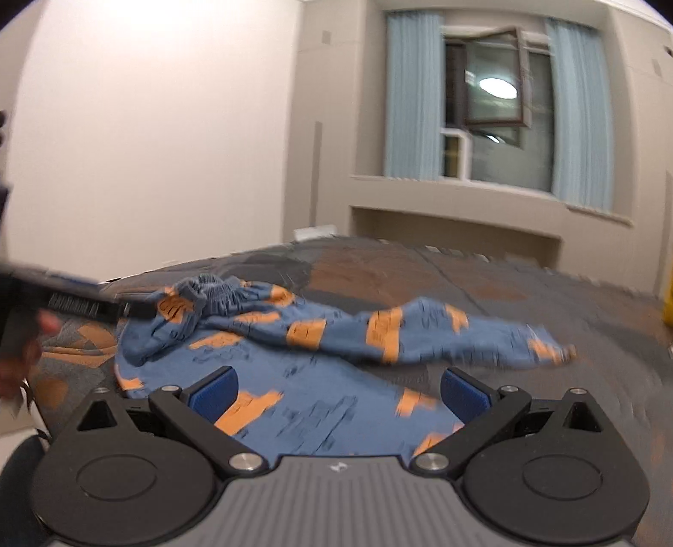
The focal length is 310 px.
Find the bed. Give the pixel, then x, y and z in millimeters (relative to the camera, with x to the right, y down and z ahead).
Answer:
(550, 296), at (560, 52, 694)

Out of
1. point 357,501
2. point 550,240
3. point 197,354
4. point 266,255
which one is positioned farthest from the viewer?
point 550,240

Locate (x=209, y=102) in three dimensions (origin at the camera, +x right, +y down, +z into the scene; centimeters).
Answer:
(-70.2, -95.8, 147.8)

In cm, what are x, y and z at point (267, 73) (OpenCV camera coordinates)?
(-46.6, -135.1, 178.6)

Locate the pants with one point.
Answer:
[293, 364]

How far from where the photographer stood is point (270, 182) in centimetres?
208.0

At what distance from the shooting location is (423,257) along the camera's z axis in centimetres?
107.1

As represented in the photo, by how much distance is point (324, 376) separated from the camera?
29.2 centimetres

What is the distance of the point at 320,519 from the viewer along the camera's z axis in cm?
4.0

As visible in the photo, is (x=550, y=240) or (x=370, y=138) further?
(x=370, y=138)

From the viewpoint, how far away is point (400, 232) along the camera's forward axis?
2153mm

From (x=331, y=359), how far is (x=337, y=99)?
6.616 feet

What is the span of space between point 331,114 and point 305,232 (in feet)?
3.45

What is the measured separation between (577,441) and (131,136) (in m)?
1.64

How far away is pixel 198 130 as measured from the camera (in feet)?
4.83

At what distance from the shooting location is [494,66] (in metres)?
1.92

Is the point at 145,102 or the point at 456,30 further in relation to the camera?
the point at 456,30

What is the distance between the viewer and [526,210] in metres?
1.53

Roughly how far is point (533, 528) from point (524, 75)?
2458mm
